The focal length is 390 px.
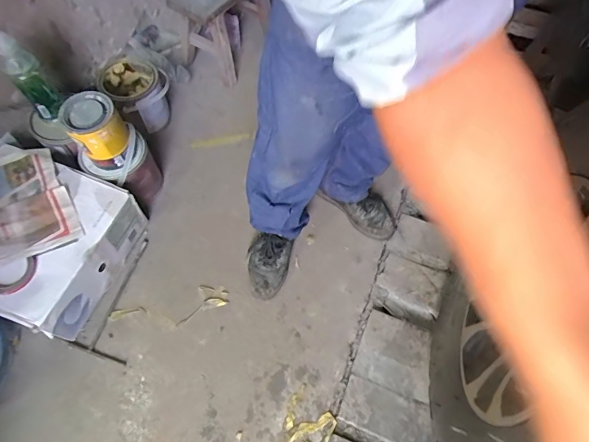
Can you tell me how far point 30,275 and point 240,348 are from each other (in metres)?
0.465

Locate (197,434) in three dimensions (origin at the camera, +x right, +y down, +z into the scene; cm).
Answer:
(-20.6, 45.6, 82.5)

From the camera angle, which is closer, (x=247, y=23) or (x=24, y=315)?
(x=24, y=315)

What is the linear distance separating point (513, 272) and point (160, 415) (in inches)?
33.47

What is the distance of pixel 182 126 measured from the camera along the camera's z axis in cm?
125.2

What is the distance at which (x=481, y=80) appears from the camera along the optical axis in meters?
0.233

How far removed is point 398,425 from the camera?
2.821ft

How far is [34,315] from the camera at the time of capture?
2.461 feet

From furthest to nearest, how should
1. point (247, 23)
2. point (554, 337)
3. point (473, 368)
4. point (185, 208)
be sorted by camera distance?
point (247, 23) → point (185, 208) → point (473, 368) → point (554, 337)

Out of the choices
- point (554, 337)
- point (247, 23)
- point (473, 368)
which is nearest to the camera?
point (554, 337)

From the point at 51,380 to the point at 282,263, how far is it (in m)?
0.582

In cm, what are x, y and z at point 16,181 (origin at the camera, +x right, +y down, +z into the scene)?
(-62.8, -8.8, 87.5)

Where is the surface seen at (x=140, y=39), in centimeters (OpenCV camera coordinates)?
(-52.1, -61.3, 131.0)

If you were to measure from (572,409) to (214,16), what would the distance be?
121.2 cm

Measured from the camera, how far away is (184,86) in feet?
4.123

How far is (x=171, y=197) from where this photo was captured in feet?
3.549

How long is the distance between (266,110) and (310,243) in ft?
1.507

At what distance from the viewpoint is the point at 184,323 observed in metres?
0.924

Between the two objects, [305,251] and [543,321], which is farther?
[305,251]

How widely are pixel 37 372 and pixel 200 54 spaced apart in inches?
41.47

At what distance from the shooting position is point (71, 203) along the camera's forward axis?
866 mm

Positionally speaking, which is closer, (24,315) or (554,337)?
(554,337)

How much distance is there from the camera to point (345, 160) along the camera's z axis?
36.71 inches
